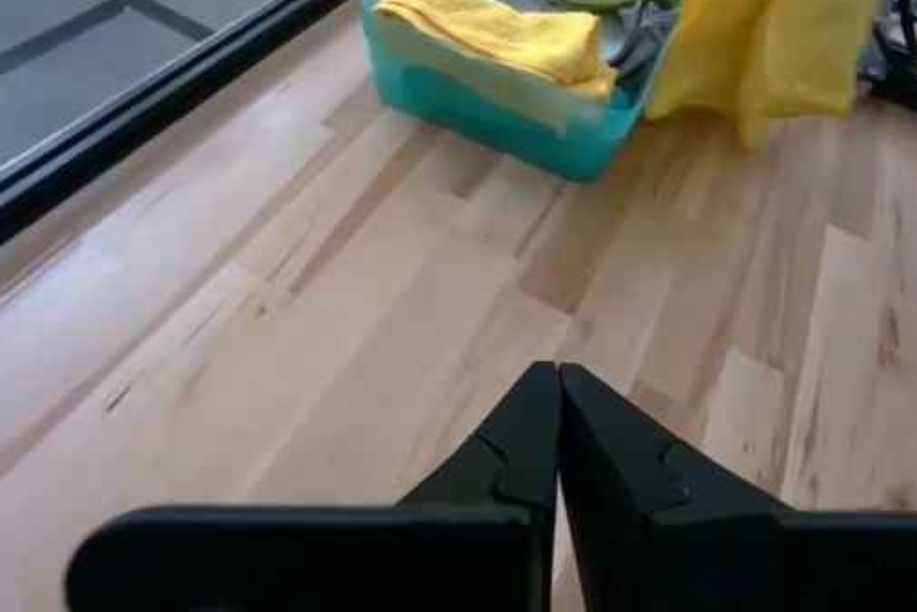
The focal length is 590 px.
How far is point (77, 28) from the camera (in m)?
1.65
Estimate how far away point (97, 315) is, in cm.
28.5
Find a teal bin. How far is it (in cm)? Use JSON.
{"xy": [502, 106], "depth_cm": 37.5}
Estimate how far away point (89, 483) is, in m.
0.24
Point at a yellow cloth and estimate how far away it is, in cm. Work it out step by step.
Pixel: (769, 39)
Edges: (681, 17), (855, 63)
Apparent size = √((855 - 681)² + (63 - 17)²) = 180 px
Real size ≈ 12.2 cm
Depth = focal length · real size / apparent size = 590 · 12.2 / 180 = 40.0 cm
